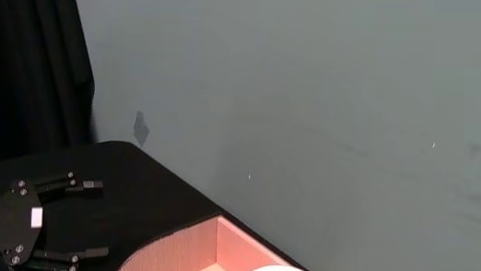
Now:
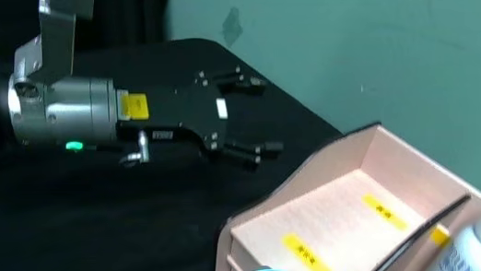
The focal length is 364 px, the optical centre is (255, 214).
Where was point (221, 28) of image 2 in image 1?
[133, 130]
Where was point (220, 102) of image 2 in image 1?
[36, 211]
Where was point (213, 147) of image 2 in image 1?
[14, 262]
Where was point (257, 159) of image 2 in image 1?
[72, 270]
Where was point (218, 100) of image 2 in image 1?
[34, 209]
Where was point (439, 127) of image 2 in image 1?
[319, 208]
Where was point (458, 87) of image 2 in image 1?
[324, 168]
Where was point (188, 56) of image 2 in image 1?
[96, 159]
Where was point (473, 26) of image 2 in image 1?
[320, 111]
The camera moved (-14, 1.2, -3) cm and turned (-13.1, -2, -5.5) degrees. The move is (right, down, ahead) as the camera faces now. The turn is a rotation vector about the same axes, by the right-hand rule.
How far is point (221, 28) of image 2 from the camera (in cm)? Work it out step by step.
In image 1: (133, 130)
Lens distortion: small
With the camera's turn undone = (133, 130) rotated by (13.1, 2, 5.5) degrees = (150, 25)
Disparity in x = 150 - 221 = -71 px
Pixels from centre = 150 - 255 = -105 px
Depth = (focal length * move right - pixels from centre * move ahead) / disparity = (364 * (-14) - (-105) * (-3)) / (-71) = (-5096 - 315) / (-71) = -5411 / (-71) = 76.2 cm
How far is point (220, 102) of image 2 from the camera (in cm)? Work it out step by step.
In image 1: (36, 211)
Lens distortion: small
With the camera's turn undone = (36, 211) rotated by (13.1, 2, 5.5) degrees = (51, 106)
Disparity in x = 51 - 220 = -169 px
Pixels from centre = 51 - 255 = -204 px
Depth = (focal length * move right - pixels from centre * move ahead) / disparity = (364 * (-14) - (-204) * (-3)) / (-169) = (-5096 - 612) / (-169) = -5708 / (-169) = 33.8 cm
